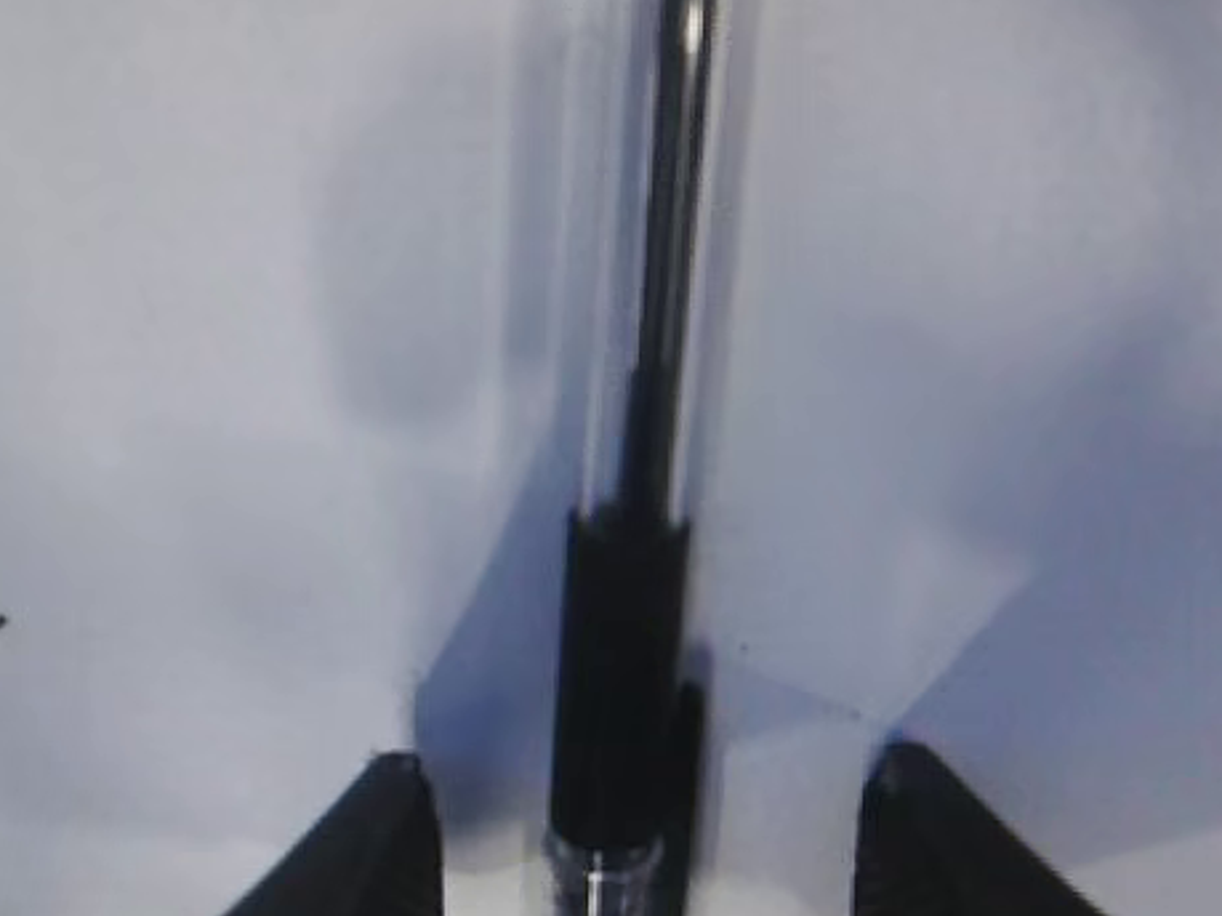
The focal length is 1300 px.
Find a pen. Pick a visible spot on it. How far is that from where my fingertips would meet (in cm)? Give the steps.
Where the fingertips would meet: at (639, 789), depth ~ 12.1 cm
Pen: at (621, 762), depth ~ 11.2 cm
Ahead = object depth - fingertip depth = 11.2 - 12.1 = -0.9 cm
Right of the fingertips ~ -0.1 cm
Down from the fingertips ~ -0.4 cm
Total distance = sqrt(ahead**2 + right**2 + down**2) = sqrt((-0.9)**2 + (-0.1)**2 + (-0.4)**2) = 1.0 cm
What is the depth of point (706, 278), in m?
0.102
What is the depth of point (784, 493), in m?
0.109
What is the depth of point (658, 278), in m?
0.101
